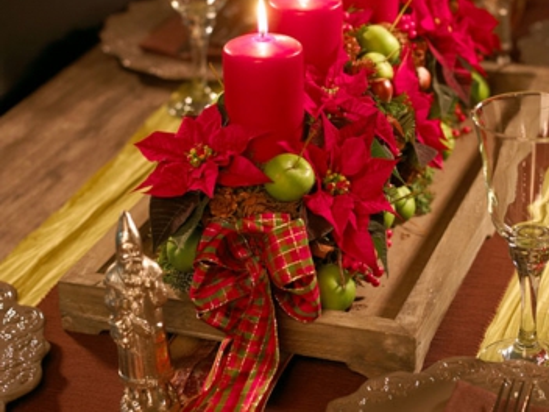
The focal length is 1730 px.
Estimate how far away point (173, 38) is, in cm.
183.1
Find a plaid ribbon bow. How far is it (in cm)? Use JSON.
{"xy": [250, 303], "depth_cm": 127.0}
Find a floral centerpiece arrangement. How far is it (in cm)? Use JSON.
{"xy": [315, 181], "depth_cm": 129.6}
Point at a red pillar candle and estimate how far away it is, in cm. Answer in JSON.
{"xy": [265, 86], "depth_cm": 128.5}
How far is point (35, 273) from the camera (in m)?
1.415
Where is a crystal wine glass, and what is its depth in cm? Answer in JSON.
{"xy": [531, 195], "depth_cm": 123.1}
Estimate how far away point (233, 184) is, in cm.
127.0
